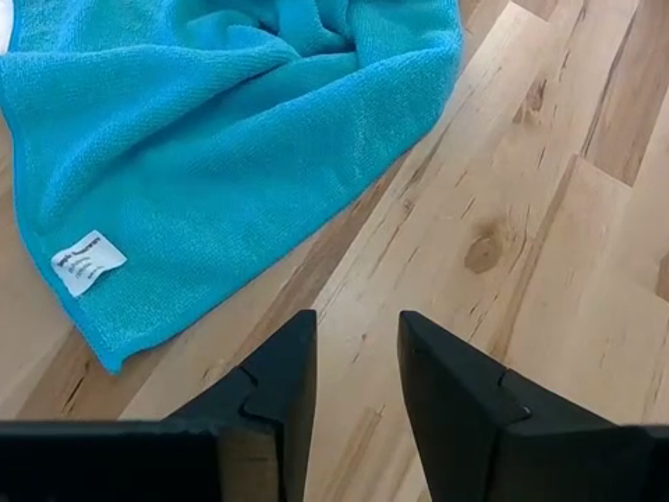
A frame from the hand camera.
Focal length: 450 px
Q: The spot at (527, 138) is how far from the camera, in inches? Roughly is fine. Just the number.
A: 12
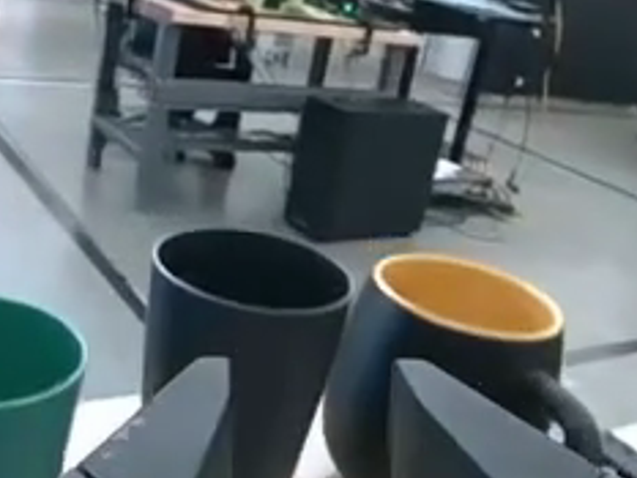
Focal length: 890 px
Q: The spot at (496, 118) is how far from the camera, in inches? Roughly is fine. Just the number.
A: 245
